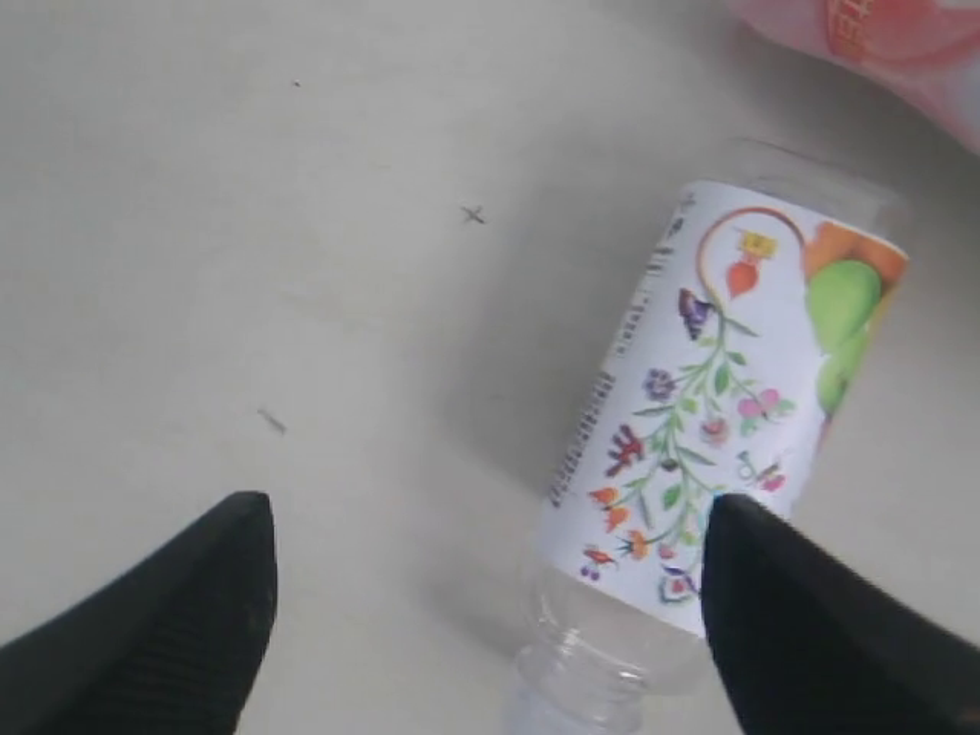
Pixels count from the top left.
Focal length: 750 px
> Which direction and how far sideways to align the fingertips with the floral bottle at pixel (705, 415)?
Right: 0.053 m.
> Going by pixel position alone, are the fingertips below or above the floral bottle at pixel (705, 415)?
Below.
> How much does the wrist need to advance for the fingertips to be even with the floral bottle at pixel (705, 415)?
~0.067 m.
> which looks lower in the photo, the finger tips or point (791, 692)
Point (791, 692).
